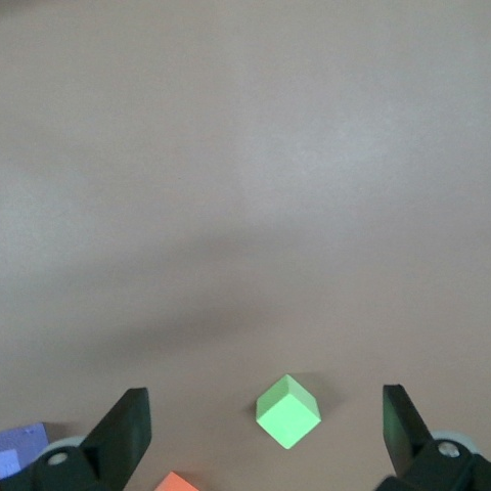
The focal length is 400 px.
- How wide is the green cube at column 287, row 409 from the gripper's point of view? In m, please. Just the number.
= 0.080
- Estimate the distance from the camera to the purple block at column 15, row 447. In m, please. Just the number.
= 0.499
